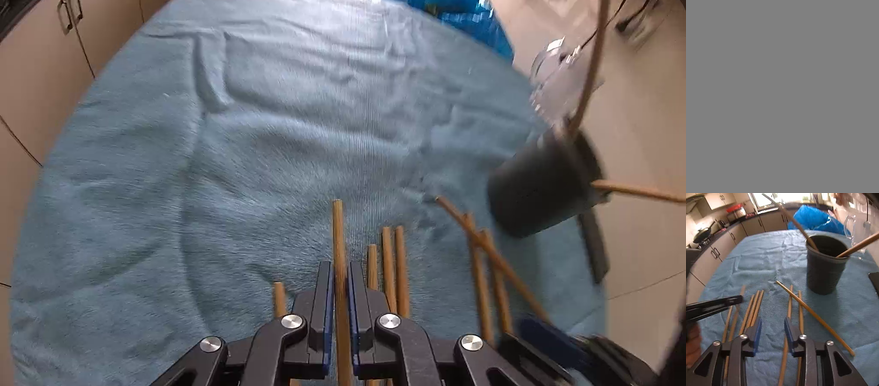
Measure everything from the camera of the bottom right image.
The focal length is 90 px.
the loose chopsticks @ (754, 306) depth value ... 19.2 cm
lens-to-holder @ (824, 267) distance ... 12.7 cm
measured depth of the spot at pixel (773, 236) ... 39.6 cm
distance from the spot at pixel (753, 242) to the loose chopsticks @ (754, 306) ... 35.4 cm
d(the spot at pixel (803, 237), the holder @ (824, 267)) ... 29.0 cm
